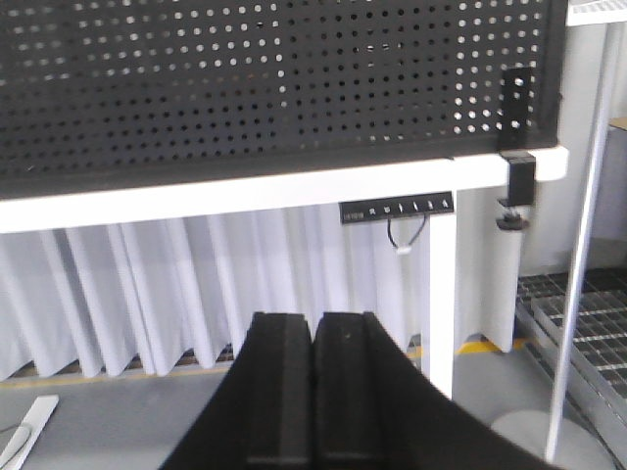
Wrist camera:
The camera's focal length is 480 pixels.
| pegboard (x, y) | 246,79 |
